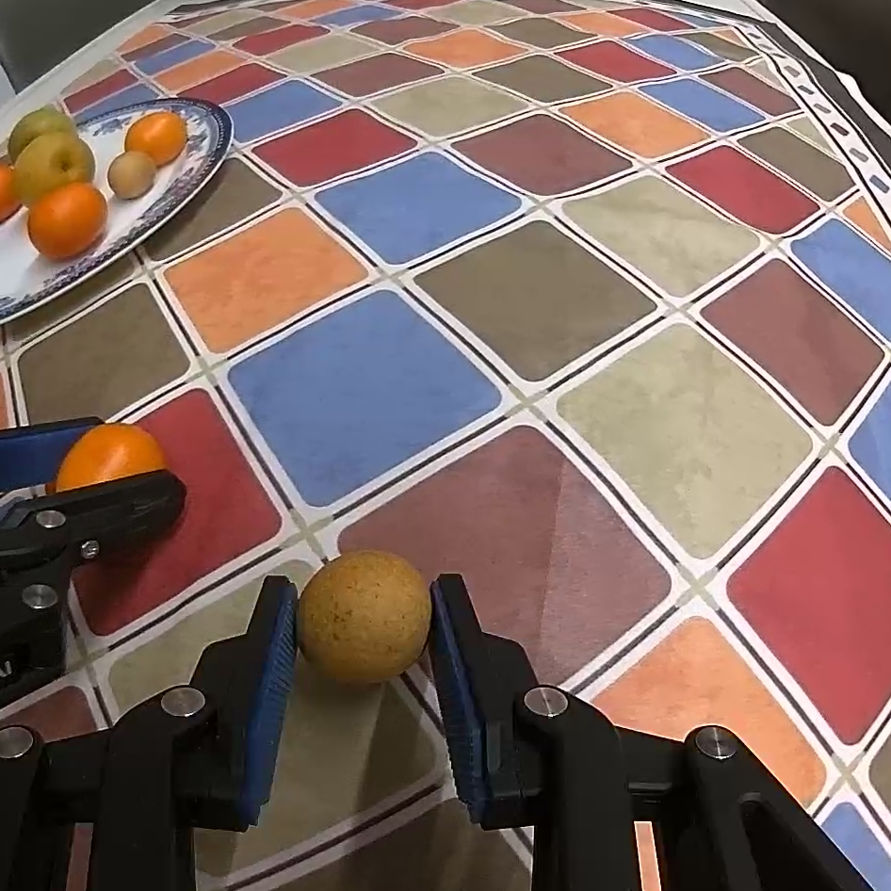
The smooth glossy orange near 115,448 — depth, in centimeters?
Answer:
Approx. 15.4 cm
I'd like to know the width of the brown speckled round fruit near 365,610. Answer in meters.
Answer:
Approx. 0.024 m
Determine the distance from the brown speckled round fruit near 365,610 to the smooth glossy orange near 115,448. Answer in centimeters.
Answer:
Approx. 9.3 cm
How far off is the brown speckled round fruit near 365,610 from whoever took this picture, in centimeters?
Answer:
Approx. 10.0 cm
